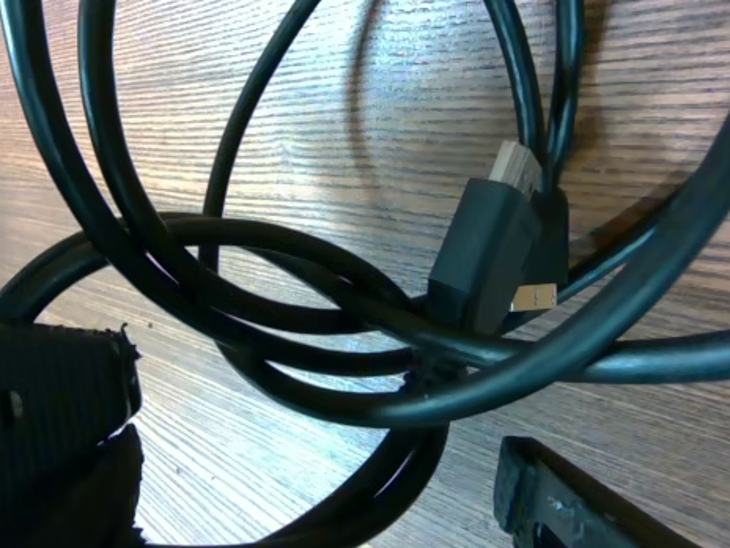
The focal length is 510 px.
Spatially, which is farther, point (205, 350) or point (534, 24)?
point (205, 350)

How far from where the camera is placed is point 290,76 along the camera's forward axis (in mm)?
170

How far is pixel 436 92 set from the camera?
0.140 m

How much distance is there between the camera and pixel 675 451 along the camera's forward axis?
124 millimetres

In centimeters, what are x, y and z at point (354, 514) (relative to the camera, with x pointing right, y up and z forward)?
(-0.2, -4.3, 9.1)

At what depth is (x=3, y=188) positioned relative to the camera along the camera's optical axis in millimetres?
359

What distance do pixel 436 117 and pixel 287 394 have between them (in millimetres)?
88

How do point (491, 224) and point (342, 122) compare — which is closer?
point (491, 224)

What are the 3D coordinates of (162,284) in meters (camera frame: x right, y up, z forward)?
(-0.034, -0.002, 0.082)

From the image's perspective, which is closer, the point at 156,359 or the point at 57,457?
the point at 57,457

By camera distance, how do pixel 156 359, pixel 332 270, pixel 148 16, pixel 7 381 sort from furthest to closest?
1. pixel 156 359
2. pixel 148 16
3. pixel 332 270
4. pixel 7 381

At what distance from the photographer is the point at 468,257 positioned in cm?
9.1

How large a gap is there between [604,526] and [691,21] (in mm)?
97

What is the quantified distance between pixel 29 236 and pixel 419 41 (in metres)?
0.332

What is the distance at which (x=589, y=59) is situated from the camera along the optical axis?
0.383ft

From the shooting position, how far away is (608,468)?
13.4 cm

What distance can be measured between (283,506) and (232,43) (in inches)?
7.62

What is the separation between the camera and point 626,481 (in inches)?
5.21

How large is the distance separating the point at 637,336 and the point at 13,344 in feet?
0.421

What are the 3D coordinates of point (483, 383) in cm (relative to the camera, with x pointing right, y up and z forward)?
(1.7, -1.6, 7.4)

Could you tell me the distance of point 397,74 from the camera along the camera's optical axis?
5.74 inches

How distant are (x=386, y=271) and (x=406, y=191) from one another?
0.027 meters

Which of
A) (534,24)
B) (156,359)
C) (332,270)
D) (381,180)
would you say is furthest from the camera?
(156,359)
